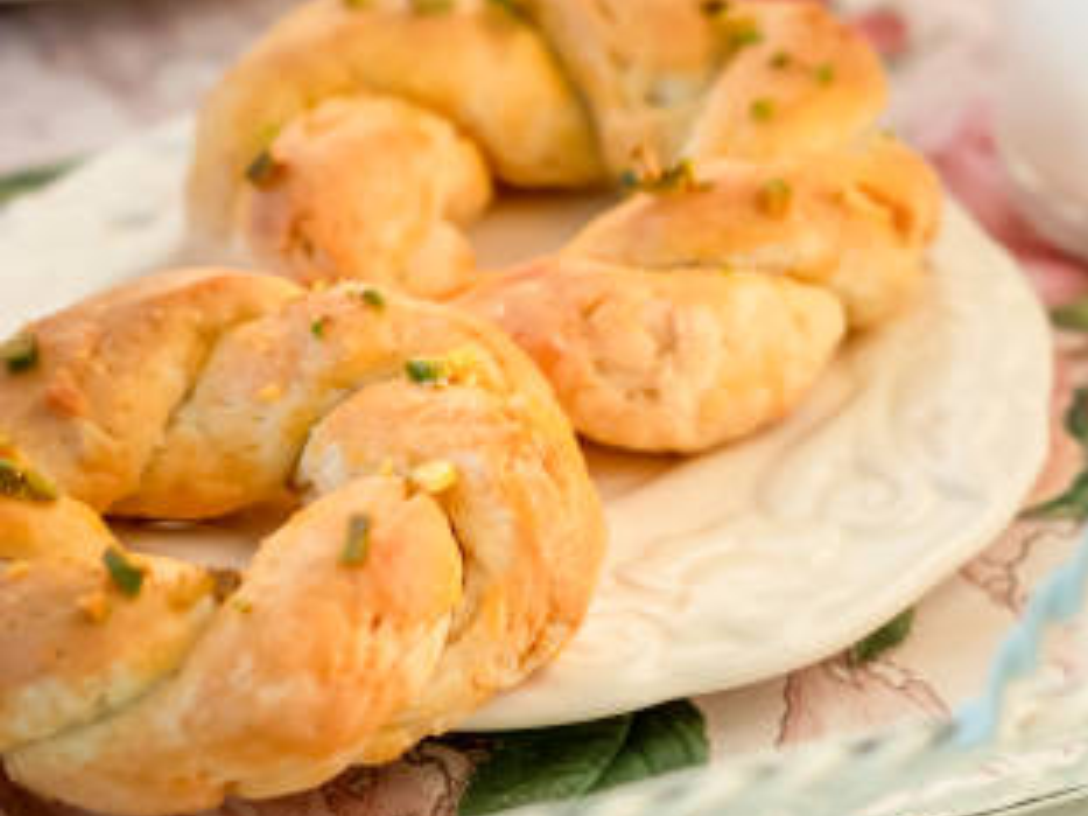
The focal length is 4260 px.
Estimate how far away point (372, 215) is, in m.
0.572
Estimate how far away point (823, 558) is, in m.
0.545
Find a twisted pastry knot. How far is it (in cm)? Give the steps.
Location: (589, 113)
Edges: (211, 99), (925, 246)
Size in the image = √((925 - 211)² + (246 - 99)²) = 729 px
True size ≈ 10.0 cm
Depth = focal length · true size / size in the image = 4260 · 10.0 / 729 = 58.4 cm
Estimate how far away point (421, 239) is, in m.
0.578
